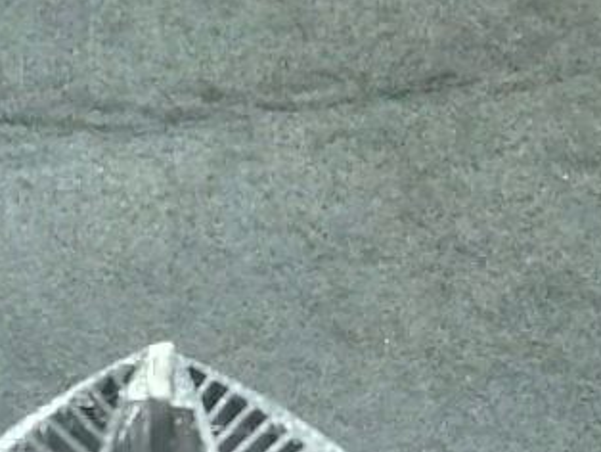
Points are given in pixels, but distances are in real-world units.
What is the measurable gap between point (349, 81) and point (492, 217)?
0.045 meters

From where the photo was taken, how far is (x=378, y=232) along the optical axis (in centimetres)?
18.9

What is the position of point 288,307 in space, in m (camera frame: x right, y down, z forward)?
(-0.003, 0.017, 0.181)

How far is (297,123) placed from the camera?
7.78 inches

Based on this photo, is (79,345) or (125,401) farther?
(79,345)

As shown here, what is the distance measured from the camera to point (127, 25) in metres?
0.205

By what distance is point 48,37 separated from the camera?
20.2cm

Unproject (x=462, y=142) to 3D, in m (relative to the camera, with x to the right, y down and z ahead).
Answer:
(0.036, -0.019, 0.198)

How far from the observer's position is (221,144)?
194 mm

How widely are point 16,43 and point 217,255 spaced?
0.072 m

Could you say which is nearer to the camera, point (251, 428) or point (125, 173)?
point (251, 428)

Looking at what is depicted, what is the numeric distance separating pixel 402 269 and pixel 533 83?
0.185ft

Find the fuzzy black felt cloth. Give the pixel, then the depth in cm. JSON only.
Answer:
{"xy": [217, 66], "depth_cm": 20.2}

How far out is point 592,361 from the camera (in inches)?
7.13

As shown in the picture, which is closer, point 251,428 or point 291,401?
point 251,428

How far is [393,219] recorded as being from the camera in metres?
0.190

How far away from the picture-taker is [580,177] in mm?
197

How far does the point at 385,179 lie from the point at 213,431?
0.100 m
